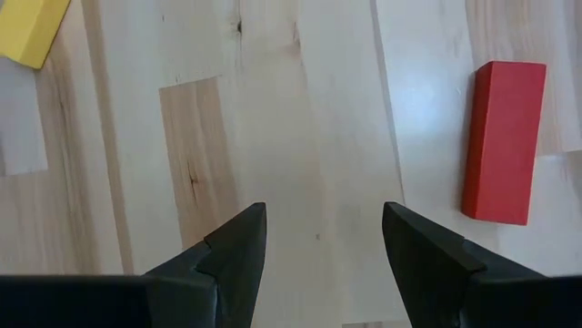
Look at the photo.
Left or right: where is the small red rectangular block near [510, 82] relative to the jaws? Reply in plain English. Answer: I'd say right.
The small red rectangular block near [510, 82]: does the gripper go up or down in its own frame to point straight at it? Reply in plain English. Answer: Shift up.
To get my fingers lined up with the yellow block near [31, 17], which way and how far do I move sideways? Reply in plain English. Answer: Maybe 16.6 centimetres left.
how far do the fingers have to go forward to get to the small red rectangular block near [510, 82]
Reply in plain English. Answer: Close to 4.3 centimetres.
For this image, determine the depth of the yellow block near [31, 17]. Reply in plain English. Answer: It's 17.4 centimetres away.
